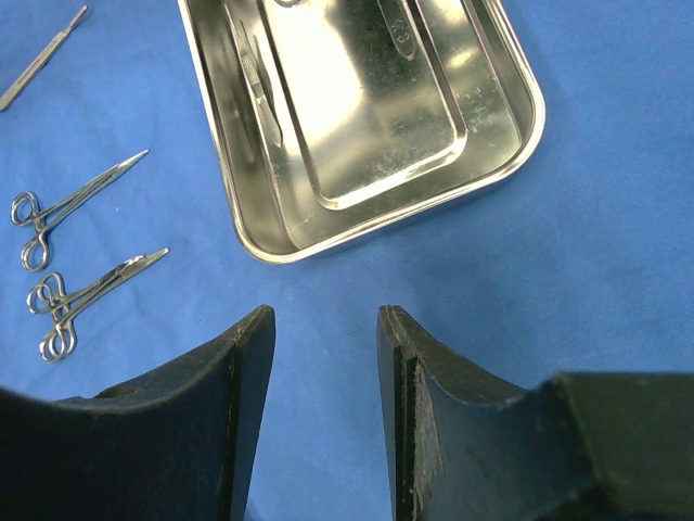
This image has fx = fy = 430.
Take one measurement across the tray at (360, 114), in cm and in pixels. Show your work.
Real size ≈ 16.0 cm
Edge pixels: (212, 136), (524, 57)
Size in pixels = √((524 − 212)² + (136 − 57)²) = 322 px
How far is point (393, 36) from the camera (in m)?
0.250
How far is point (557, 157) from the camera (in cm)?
21.1
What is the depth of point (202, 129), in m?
0.296
